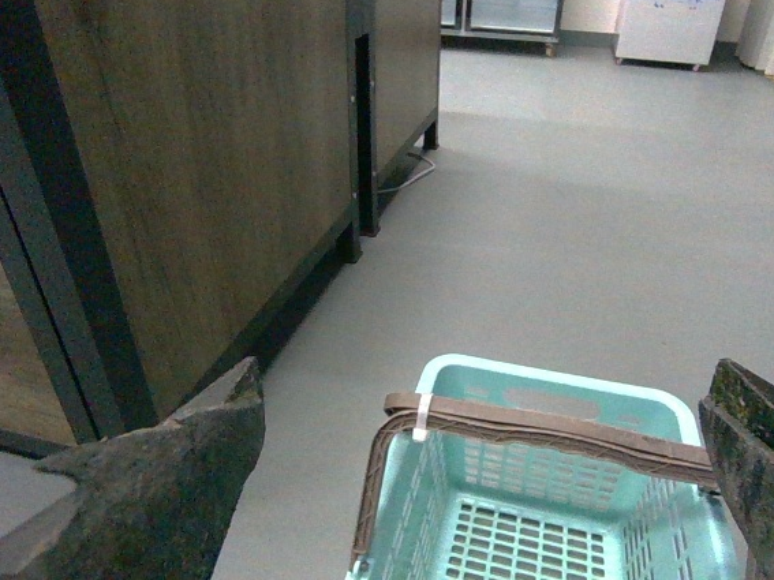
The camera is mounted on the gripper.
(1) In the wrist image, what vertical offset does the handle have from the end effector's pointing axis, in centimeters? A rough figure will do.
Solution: 24 down
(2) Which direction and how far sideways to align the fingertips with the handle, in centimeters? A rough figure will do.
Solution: 16 right
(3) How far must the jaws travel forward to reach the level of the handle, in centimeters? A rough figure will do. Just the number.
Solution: 18
